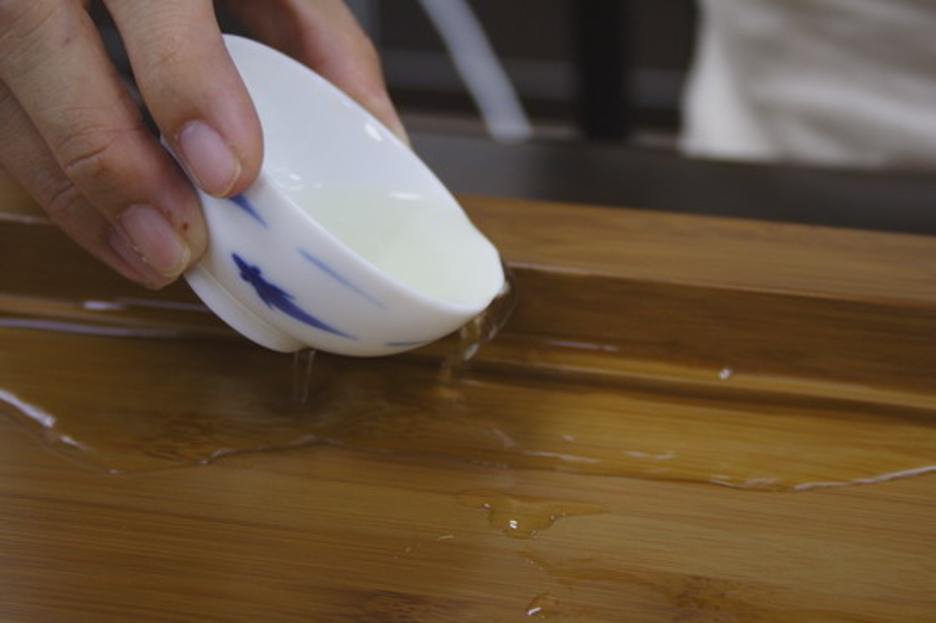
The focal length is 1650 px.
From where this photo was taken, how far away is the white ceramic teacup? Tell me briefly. Depth: 289 millimeters.
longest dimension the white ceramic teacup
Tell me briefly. It's 62 millimeters long.
